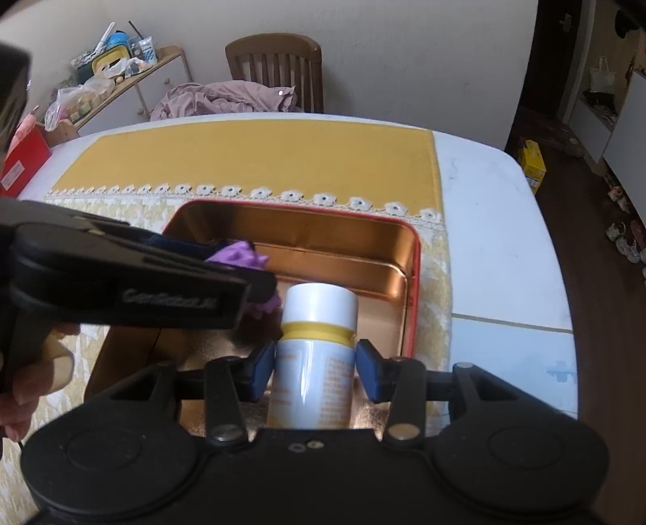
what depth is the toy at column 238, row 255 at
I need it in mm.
Approximately 178 mm.
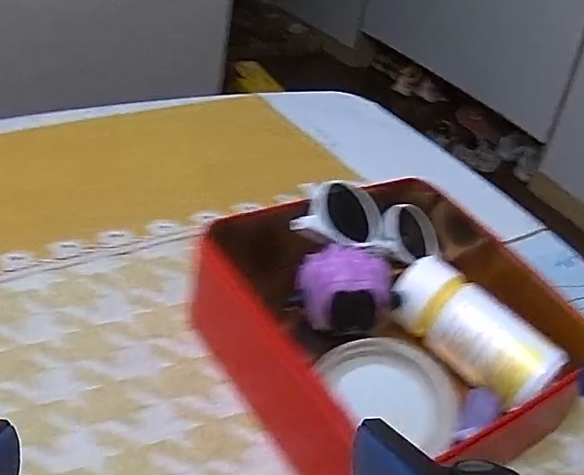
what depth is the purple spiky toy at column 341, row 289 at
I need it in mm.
Approximately 370 mm.
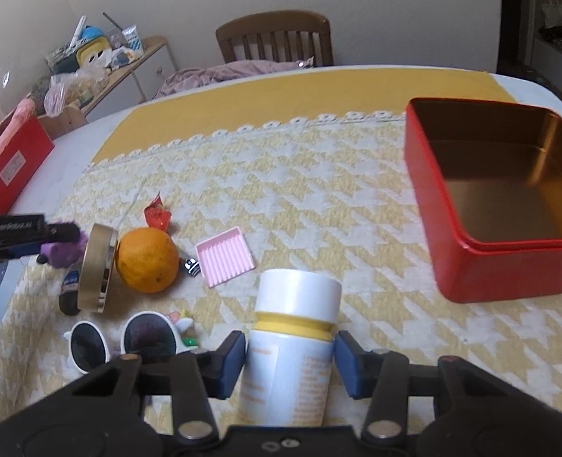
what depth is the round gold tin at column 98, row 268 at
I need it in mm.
Approximately 219 mm.
